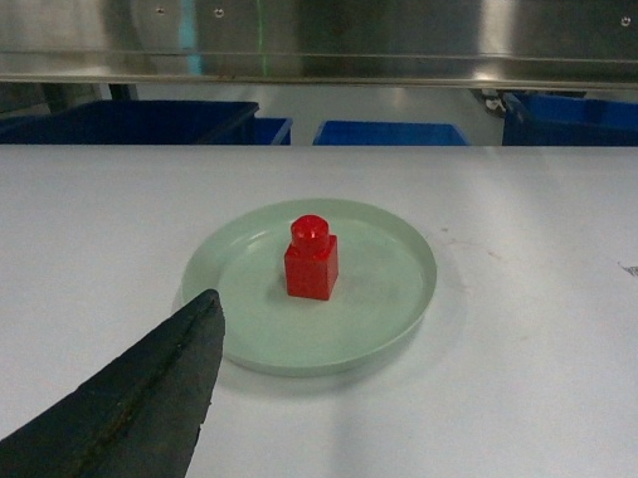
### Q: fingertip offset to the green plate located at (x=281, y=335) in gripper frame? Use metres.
0.082m to the left, 0.178m down, 0.164m forward

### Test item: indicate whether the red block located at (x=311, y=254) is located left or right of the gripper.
left

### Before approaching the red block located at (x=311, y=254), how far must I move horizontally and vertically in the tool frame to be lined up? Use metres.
0.064m to the left, 0.138m down

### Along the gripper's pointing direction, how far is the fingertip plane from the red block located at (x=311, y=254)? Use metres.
0.200m

